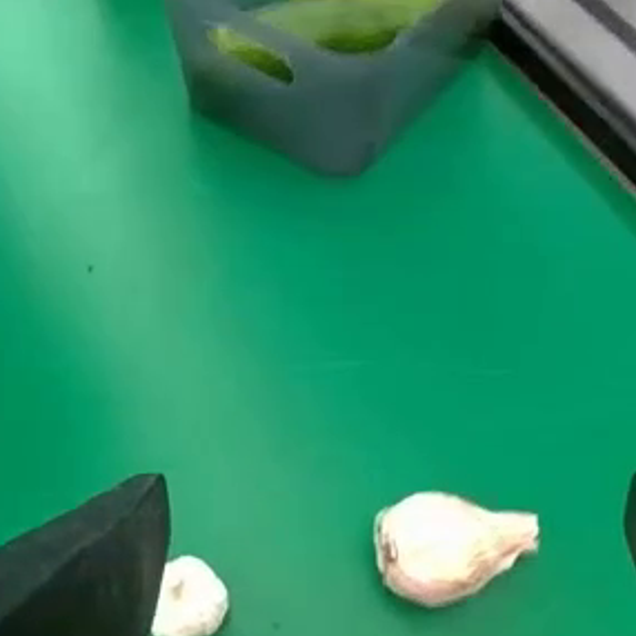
Query: Is it left or right that the larger white garlic bulb at (450, 545) needs to move in order to be horizontally centred in the image?
Result: Left.
Query: Estimate the width of the larger white garlic bulb at (450, 545): is it below 9 centimeters? Reply YES or NO.
Result: YES.
